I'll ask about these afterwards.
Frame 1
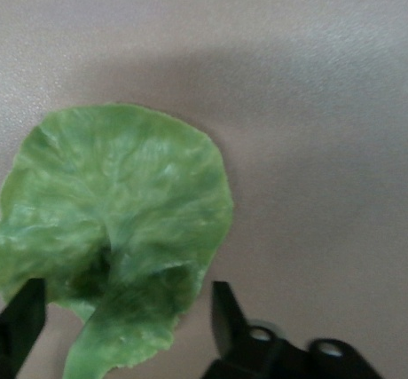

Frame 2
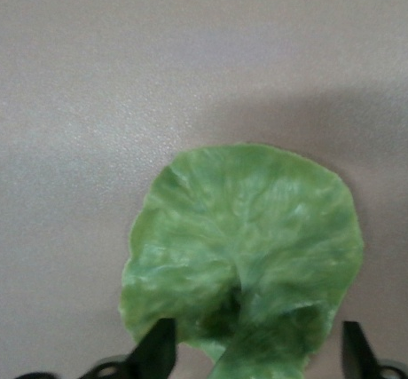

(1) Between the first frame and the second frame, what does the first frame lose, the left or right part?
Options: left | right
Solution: left
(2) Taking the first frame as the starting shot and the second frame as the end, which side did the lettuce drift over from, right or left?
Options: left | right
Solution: left
